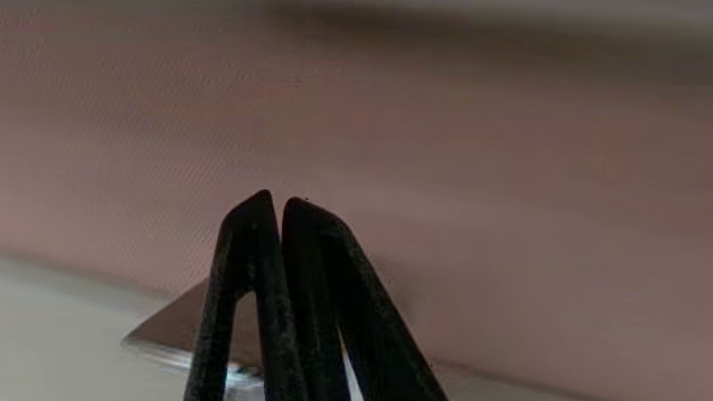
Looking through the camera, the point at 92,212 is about 0.28 m away.
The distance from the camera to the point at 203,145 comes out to 0.25 m.
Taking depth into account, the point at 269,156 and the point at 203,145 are 0.02 m apart.
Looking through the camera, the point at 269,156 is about 0.25 m away.
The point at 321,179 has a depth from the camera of 0.25 m.
